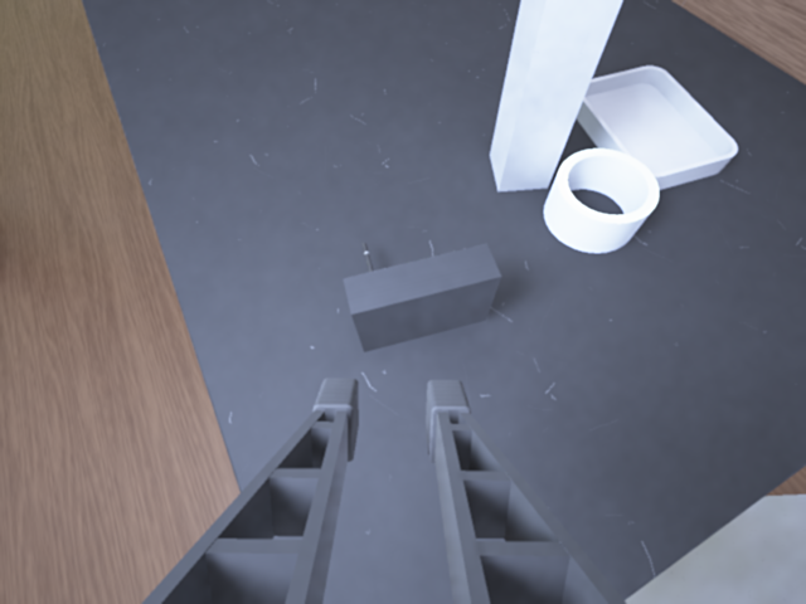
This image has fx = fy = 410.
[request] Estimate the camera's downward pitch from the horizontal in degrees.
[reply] 63 degrees.
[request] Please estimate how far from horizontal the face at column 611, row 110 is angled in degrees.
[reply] 0 degrees.
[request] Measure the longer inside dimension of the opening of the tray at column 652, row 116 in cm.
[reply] 15.4 centimeters.
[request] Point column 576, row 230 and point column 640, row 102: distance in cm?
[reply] 24.2 centimeters.
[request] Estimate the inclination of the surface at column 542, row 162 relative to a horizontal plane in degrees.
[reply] 90 degrees.
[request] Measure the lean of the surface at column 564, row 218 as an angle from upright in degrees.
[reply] 0 degrees.
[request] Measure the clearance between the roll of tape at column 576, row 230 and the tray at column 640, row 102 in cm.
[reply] 1.8 centimeters.
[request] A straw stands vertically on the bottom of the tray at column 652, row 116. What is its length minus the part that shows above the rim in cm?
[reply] 1.9 centimeters.
